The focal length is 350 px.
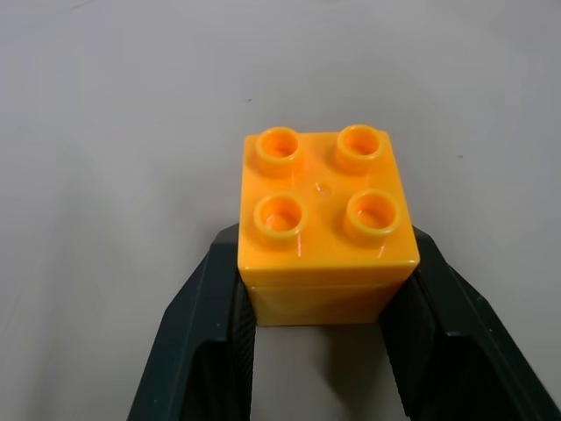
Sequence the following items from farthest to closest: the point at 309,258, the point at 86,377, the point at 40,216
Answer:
the point at 40,216 > the point at 86,377 > the point at 309,258

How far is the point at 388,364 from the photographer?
8.2cm

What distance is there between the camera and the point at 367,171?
74mm

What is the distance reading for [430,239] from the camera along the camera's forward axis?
0.255 ft

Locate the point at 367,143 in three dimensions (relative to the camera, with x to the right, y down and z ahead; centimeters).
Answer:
(1.9, -1.5, 7.7)

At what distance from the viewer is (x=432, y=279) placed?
0.066 metres

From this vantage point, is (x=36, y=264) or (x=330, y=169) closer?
(x=330, y=169)

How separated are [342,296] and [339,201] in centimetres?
2.1

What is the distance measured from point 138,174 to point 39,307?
50mm

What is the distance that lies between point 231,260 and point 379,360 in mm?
43

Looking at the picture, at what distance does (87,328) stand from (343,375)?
0.223ft

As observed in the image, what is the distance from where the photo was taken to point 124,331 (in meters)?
0.090

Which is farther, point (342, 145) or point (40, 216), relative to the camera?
point (40, 216)

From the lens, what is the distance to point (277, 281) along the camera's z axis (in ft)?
0.221

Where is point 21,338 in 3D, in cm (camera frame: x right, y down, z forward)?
(-7.0, 3.4, 9.1)

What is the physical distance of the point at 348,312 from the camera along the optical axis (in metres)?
0.086

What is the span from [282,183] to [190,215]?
0.047m

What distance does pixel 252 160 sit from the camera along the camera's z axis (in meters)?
0.077

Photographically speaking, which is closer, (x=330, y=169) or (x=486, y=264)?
(x=330, y=169)

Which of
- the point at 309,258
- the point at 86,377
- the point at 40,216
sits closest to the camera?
the point at 309,258

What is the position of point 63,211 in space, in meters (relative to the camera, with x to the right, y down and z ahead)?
(-0.072, 0.001, 0.113)

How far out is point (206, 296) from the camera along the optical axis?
6.3 centimetres
